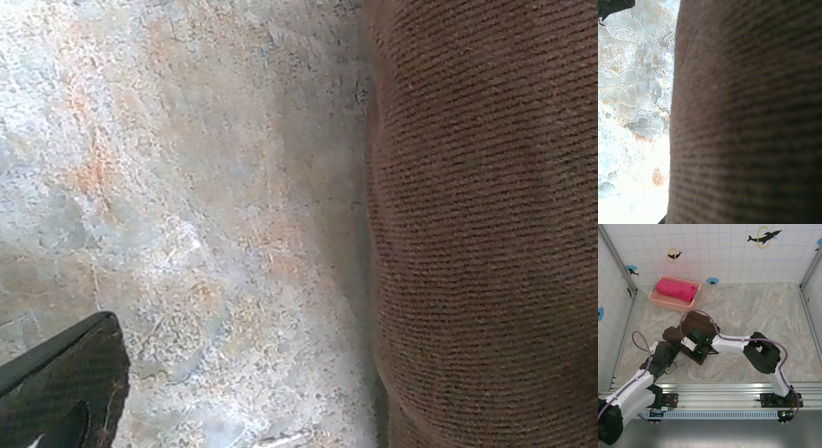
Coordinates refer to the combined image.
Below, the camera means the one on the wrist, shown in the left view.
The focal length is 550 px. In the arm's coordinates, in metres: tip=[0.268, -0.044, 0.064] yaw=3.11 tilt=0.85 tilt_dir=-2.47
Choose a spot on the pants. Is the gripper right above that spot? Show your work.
Pants: pixel (579, 118)
Going straight down, the gripper lands at: (241, 289)
Error right in the picture ≈ 0.021 m
Error up in the picture ≈ 0.038 m
Picture right, in the arm's axes = (cos(yaw), sin(yaw)) = (cos(3.11), sin(3.11)) = (-1.000, 0.032)
Picture up, in the arm's axes = (-sin(yaw), cos(yaw)) = (-0.032, -1.000)
Move = error right × picture right + error up × picture up = 0.021 × (-1.000, 0.032) + 0.038 × (-0.032, -1.000) = (-0.022, -0.037) m
Target = tip + move = (0.268, -0.044) + (-0.022, -0.037) = (0.246, -0.081) m
Length of the move = √((-0.022)² + (-0.037)²) = 0.043 m
Lined up (within 0.02 m)? 0.043 ≥ 0.02, so no
